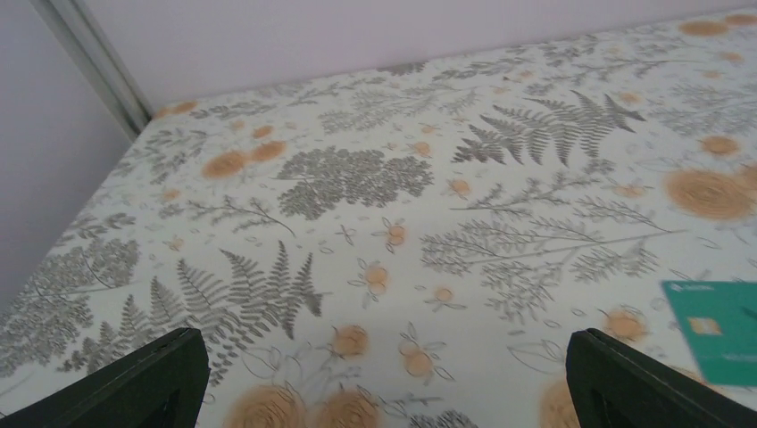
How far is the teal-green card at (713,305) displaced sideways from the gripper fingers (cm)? 16.1 cm to the right
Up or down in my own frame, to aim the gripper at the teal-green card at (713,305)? down
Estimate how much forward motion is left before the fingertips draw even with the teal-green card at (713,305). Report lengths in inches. 3.2 in
